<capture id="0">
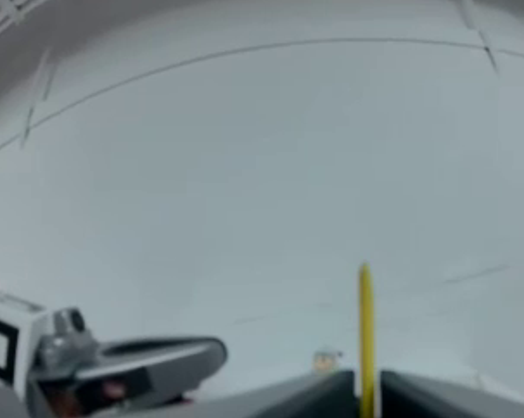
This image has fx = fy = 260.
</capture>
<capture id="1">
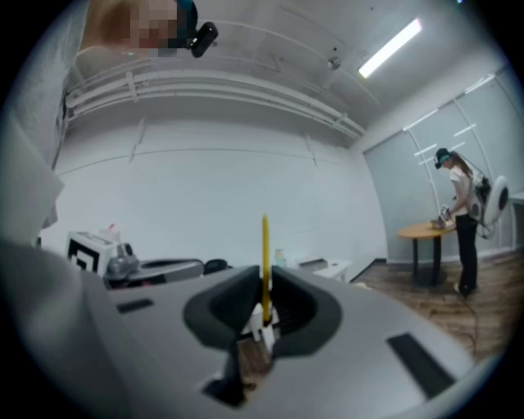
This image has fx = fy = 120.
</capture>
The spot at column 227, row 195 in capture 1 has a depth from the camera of 124.8 centimeters.
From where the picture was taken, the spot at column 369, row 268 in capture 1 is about 178.5 centimeters away.
